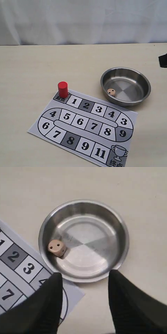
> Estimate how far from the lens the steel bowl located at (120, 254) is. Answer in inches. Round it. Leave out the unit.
14
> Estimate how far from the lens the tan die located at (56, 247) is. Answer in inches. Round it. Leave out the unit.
14
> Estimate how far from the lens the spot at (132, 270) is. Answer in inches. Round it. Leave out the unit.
14
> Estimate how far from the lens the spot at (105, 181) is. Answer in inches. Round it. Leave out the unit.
17
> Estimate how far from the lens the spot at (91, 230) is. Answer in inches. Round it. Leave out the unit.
15
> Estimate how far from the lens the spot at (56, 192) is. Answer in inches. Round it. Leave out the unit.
17
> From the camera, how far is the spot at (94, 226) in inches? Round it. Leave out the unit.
16
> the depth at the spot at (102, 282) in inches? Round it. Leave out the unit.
14
